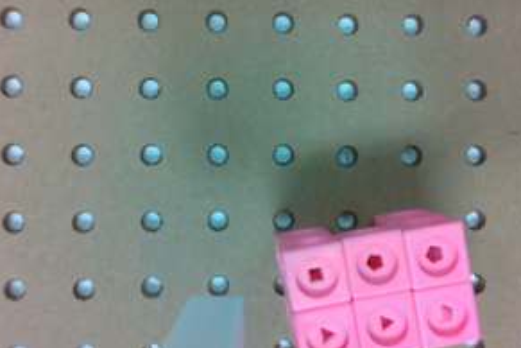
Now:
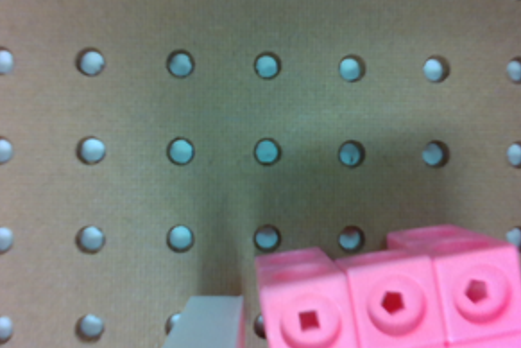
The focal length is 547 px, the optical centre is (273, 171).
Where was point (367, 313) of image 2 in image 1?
[357, 269]
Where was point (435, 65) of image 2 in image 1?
[412, 87]
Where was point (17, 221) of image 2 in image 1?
[97, 208]
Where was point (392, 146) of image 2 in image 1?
[379, 149]
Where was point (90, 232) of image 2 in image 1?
[151, 216]
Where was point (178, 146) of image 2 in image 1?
[215, 151]
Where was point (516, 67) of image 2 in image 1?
[474, 88]
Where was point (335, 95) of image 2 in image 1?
[335, 111]
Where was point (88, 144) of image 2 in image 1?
[149, 150]
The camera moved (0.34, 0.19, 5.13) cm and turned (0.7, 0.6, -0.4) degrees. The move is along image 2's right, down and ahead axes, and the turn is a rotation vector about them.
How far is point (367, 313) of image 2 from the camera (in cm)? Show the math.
In image 1: (357, 269)
Lens distortion: small
Corrected for the turn = (357, 269) rotated by (-0.7, -0.6, 0.4) degrees = (351, 276)
Shift in y = 276 - 313 = -37 px
Pixels from centre = 276 - 171 = 105 px
Depth = (focal length * move down - pixels from centre * move ahead) / shift = (547 * 0.19 - 105 * 5.13) / (-37) = (103.93 - 538.65) / (-37) = -434.72 / (-37) = 11.7 cm
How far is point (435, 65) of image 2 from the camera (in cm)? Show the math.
In image 1: (412, 87)
Lens distortion: small
Corrected for the turn = (412, 87) rotated by (-0.7, -0.6, 0.4) degrees = (406, 95)
Shift in y = 95 - 65 = 30 px
Pixels from centre = 95 - 171 = -76 px
Depth = (focal length * move down - pixels from centre * move ahead) / shift = (547 * 0.19 - (-76) * 5.13) / 30 = (103.93 - (-389.88)) / 30 = 493.81 / 30 = 16.5 cm
